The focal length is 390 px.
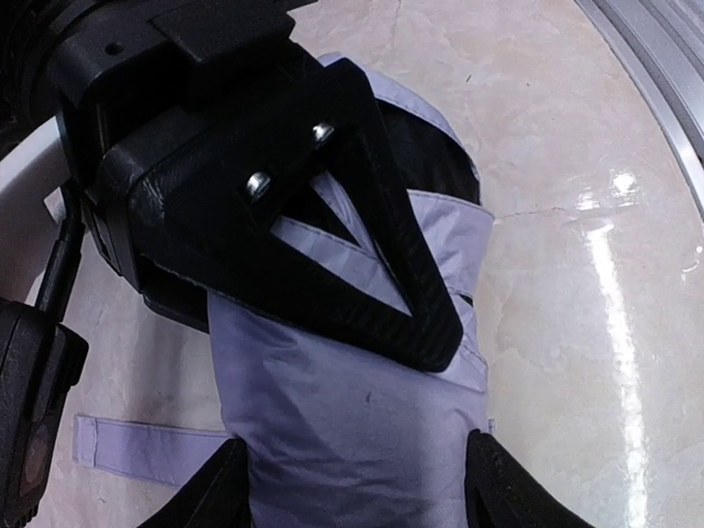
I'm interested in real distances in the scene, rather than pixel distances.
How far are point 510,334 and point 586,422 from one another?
0.039 metres

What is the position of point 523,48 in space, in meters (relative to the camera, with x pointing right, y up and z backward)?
(0.083, 0.105, -0.157)

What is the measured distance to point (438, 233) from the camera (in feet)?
0.338

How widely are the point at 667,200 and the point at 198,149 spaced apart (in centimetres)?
15.1

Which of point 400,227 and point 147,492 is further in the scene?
point 147,492

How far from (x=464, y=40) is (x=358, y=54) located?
60 mm

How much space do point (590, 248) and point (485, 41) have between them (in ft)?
0.392

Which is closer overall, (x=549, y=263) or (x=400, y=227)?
(x=400, y=227)

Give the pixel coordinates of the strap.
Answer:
(132,451)

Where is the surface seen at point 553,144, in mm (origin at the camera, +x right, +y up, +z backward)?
(79, 47, -135)

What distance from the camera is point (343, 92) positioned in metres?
0.088

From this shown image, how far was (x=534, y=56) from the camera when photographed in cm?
15.3

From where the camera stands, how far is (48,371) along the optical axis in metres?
0.064

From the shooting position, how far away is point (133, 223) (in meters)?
0.065

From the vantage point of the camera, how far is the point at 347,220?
0.095m

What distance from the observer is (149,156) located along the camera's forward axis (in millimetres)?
62

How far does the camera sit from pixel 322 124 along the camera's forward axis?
84 millimetres

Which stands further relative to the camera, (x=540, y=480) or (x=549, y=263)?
(x=549, y=263)
